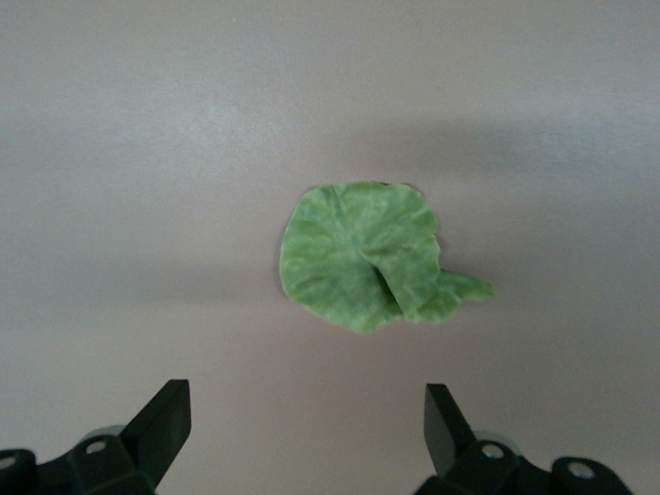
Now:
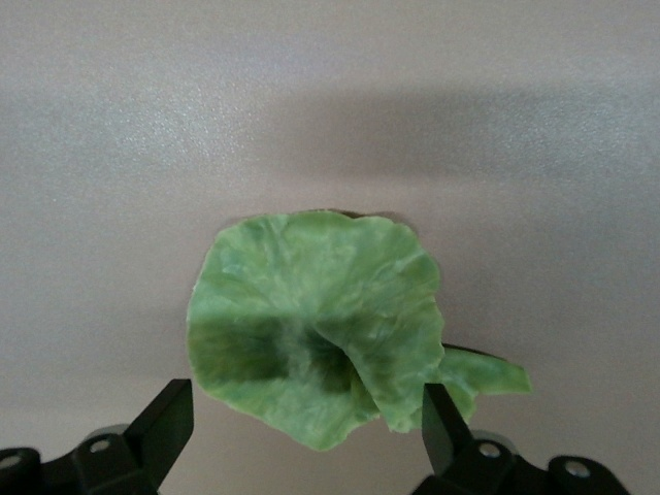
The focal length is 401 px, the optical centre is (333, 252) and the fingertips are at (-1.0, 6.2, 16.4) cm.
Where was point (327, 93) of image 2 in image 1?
[370, 114]
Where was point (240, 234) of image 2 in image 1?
[317, 195]
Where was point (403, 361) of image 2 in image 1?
[414, 275]
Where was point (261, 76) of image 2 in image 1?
[329, 103]
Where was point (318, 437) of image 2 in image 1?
[360, 325]
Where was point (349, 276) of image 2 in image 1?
[382, 221]
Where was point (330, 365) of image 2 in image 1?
[370, 278]
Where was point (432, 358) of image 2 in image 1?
[432, 274]
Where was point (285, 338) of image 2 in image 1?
[341, 262]
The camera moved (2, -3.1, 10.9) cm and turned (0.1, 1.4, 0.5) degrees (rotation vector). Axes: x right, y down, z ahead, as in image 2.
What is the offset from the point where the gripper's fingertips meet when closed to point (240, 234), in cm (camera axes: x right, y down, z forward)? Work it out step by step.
Match in image 1: (317, 195)
Lens distortion: small
Corrected for the turn = (317, 195) rotated by (-0.1, -1.4, -0.5) degrees = (307, 196)
Parallax in x = 307 - 240 = 67 px
Pixels from centre = 307 - 333 = -26 px
Depth = (focal length · move right - pixels from centre · move ahead) / parallax = (401 · 2 - (-26) · 10.9) / 67 = (802 - (-283.4)) / 67 = 1085.4 / 67 = 16.2 cm
Right of the camera = (x - centre x) · depth / focal length = (240 - 333) · 16.2 / 401 = -3.8 cm
Down from the camera = (y - centre y) · depth / focal length = (234 - 252) · 16.2 / 401 = -0.7 cm
Offset = (right, down, depth) - fingertips = (-3.8, -0.7, 16.2) - (-1.0, 6.2, 16.4) = (-2.8, -6.9, -0.2) cm
Would closing now pinch that exact spot? no
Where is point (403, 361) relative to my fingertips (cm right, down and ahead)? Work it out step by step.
Match in image 1: (414, 275)
Lens distortion: small
Corrected for the turn = (414, 275) rotated by (-0.1, -1.4, -0.5) degrees = (404, 275)
Parallax in y = 275 - 361 = -86 px
Pixels from centre = 275 - 252 = 23 px
Depth = (focal length · move down - pixels from centre · move ahead) / parallax = (401 · (-3.1) - 23 · 10.9) / (-86) = (-1243.1 - 250.7) / (-86) = -1493.8 / (-86) = 17.4 cm
Right of the camera = (x - centre x) · depth / focal length = (403 - 333) · 17.4 / 401 = 3.0 cm
Down from the camera = (y - centre y) · depth / focal length = (361 - 252) · 17.4 / 401 = 4.7 cm
Offset = (right, down, depth) - fingertips = (3.0, 4.7, 17.4) - (-1.0, 6.2, 16.4) = (4.0, -1.5, 1.0) cm
Would closing now pinch that exact spot? maybe
